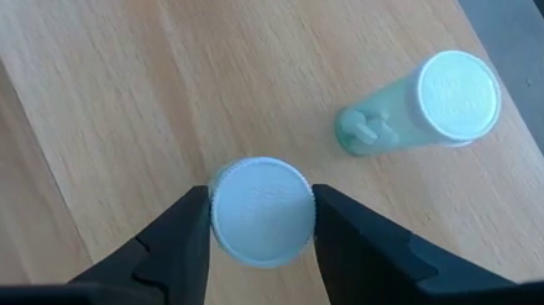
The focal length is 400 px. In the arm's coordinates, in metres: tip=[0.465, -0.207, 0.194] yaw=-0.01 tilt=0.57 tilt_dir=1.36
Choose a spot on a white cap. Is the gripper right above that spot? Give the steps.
White cap: pixel (262, 194)
Spot straight below the gripper: (266, 201)
Offset right in the picture ≈ -0.004 m
Offset up in the picture ≈ 0.001 m
Picture right, in the arm's axes = (cos(yaw), sin(yaw)) = (cos(-0.01), sin(-0.01)) = (1.000, -0.010)
Picture up, in the arm's axes = (-sin(yaw), cos(yaw)) = (0.010, 1.000)
Move = offset right * picture right + offset up * picture up = -0.004 * (1.000, -0.010) + 0.001 * (0.010, 1.000) = (-0.004, 0.001) m
Goal = tip + move = (0.465, -0.207) + (-0.004, 0.001) = (0.461, -0.206) m
Distance to move = sqrt((-0.004)^2 + 0.001^2) = 0.004 m
Lined up (within 0.02 m)? 0.004 < 0.02, so yes
